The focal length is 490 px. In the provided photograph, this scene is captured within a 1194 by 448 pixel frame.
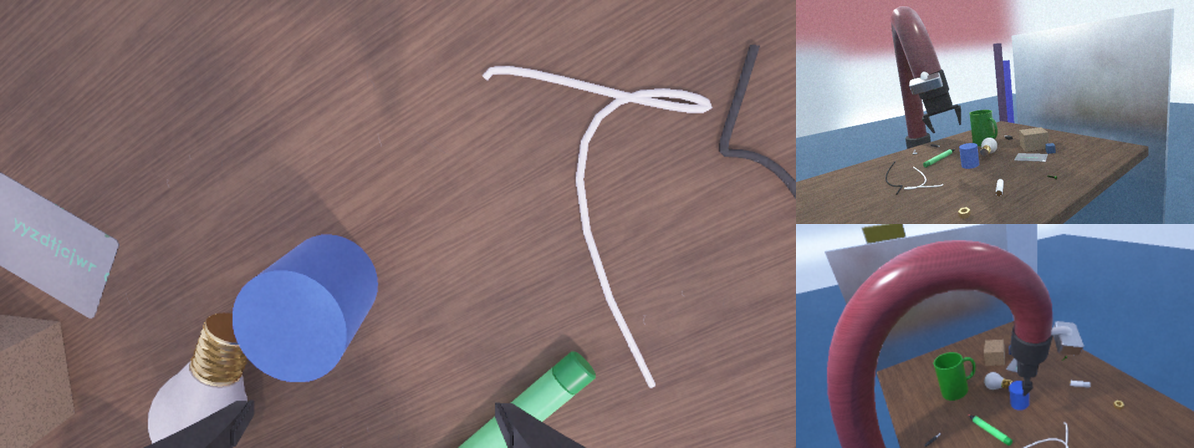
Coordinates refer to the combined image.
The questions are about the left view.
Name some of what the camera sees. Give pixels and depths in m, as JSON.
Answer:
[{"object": "bulb", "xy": [202, 381], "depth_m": 0.233}, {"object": "card", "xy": [54, 247], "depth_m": 0.275}, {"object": "cylinder", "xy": [304, 309], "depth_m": 0.193}, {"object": "marker", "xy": [541, 397], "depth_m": 0.227}]

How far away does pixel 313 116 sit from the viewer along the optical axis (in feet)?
0.75

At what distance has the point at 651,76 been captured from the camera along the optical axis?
20.0 cm

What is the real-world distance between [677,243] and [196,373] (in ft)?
0.74

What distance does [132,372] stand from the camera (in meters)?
0.29

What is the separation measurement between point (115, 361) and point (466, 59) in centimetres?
25.8

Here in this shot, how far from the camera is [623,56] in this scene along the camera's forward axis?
200mm

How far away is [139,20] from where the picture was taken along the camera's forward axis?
0.770 feet

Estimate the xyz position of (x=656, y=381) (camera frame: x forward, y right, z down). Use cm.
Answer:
(22.9, 12.1, 7.3)

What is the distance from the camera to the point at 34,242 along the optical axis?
276mm

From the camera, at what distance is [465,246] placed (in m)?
0.23

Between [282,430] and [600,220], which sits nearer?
[600,220]

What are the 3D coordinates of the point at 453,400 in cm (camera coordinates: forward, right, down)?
(25.1, 2.8, 9.0)

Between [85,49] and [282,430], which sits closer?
[85,49]

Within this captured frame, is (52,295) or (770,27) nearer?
(770,27)

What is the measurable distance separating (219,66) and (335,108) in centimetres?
6.0

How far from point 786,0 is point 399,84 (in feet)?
0.50

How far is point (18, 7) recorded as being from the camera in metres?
0.24
